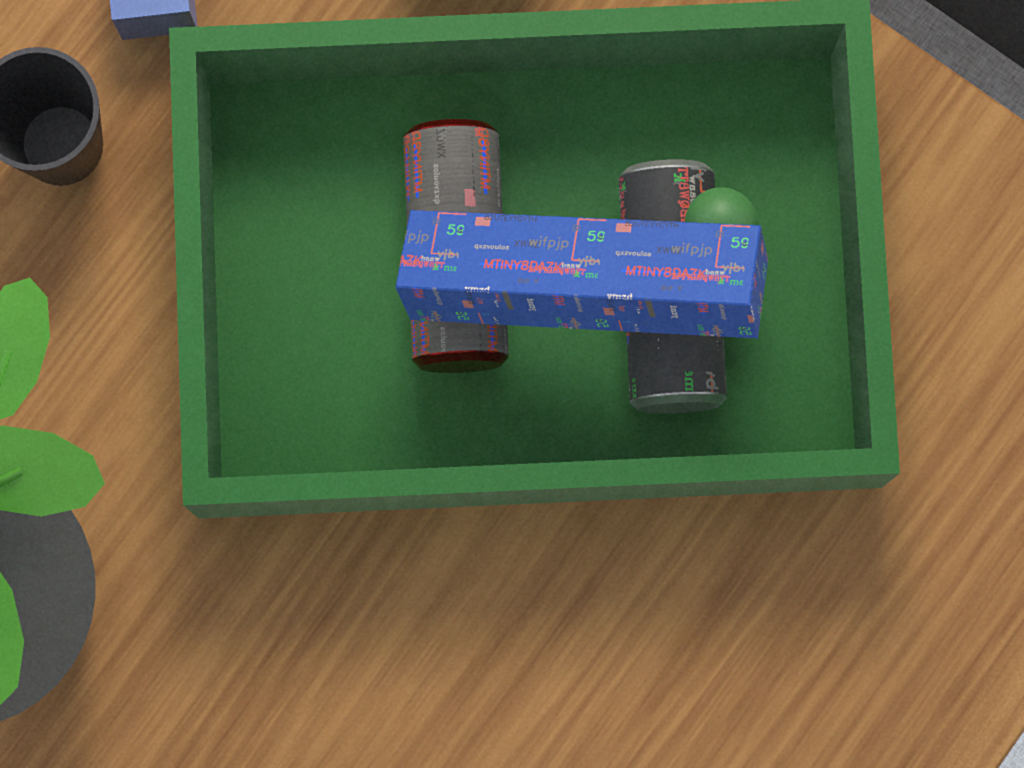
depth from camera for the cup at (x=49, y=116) 1.60 m.
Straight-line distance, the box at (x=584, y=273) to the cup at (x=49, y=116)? 0.34 m.
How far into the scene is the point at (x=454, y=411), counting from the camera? 1.58 m.
